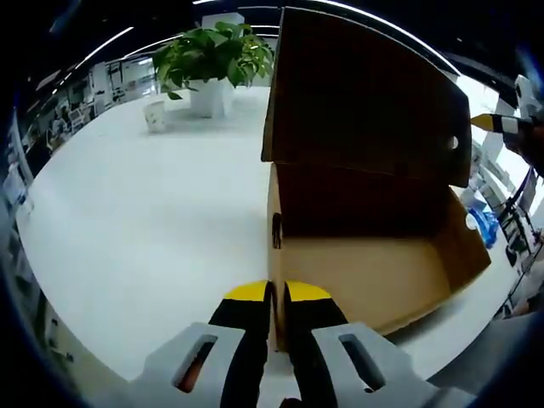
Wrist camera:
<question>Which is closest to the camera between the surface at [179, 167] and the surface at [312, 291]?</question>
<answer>the surface at [312, 291]</answer>
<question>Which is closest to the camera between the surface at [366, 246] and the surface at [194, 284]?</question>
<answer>the surface at [194, 284]</answer>
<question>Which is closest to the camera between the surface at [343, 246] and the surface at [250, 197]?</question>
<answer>the surface at [343, 246]</answer>
